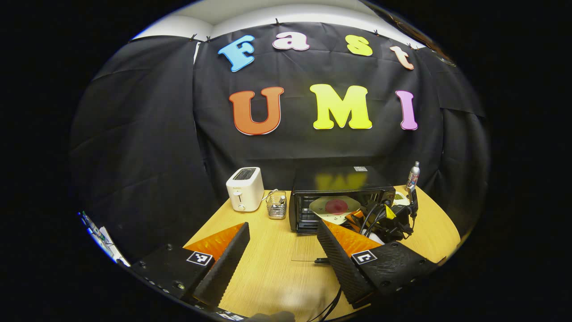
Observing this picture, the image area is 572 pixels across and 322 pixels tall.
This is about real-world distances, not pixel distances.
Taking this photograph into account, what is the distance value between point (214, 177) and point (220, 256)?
84.6cm

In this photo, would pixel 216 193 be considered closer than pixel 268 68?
No

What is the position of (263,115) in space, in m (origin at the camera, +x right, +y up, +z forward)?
(-0.113, 0.291, 0.704)

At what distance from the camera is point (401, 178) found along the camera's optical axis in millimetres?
692

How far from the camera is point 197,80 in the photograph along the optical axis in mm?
598

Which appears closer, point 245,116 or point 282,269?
point 282,269

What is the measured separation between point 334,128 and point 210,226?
75.4cm

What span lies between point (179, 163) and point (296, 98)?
714 mm

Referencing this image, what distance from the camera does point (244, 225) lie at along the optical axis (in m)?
0.133

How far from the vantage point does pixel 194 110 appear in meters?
0.658

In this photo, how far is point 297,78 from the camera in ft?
2.063

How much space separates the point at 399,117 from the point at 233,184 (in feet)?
3.148

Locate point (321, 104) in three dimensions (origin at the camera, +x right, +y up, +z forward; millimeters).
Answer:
(185, 349, 657)

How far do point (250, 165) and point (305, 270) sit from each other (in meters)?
0.638

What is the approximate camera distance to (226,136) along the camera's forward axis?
28.68 inches

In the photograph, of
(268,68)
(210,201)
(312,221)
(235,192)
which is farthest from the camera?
(210,201)

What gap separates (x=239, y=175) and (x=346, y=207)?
451mm

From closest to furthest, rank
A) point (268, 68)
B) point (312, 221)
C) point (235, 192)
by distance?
point (312, 221), point (235, 192), point (268, 68)

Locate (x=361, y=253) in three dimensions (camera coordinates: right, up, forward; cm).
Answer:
(5.0, -6.6, 6.6)

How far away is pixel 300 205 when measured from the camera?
1.393ft

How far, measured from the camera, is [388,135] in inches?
24.94

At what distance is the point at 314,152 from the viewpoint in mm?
717

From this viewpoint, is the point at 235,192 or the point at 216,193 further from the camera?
the point at 216,193
